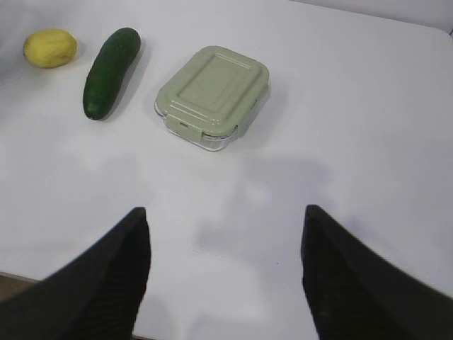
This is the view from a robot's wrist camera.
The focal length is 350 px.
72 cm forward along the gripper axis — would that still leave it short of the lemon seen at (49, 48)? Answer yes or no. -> No
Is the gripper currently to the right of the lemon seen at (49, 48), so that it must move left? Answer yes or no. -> Yes
